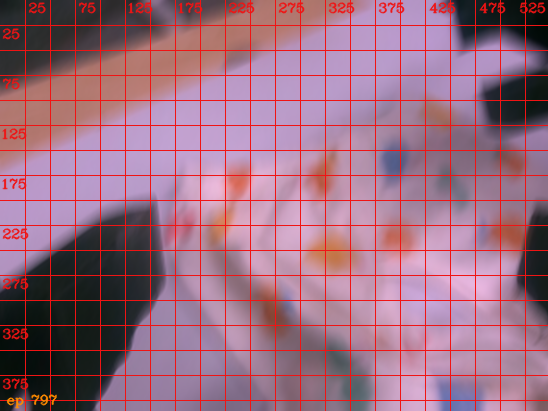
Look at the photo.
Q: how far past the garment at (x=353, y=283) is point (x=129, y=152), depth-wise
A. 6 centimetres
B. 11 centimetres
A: A.
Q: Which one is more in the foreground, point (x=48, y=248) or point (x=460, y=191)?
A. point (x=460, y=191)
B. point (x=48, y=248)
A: B.
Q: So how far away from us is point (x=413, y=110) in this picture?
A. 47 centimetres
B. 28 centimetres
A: B.
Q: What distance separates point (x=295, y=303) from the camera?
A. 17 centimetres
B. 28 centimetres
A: A.
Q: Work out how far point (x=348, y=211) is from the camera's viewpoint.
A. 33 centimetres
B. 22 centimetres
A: B.
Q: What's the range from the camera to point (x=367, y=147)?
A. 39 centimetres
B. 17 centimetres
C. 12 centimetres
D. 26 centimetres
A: D.
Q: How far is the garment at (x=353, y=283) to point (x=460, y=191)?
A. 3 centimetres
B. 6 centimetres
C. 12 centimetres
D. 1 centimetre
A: C.
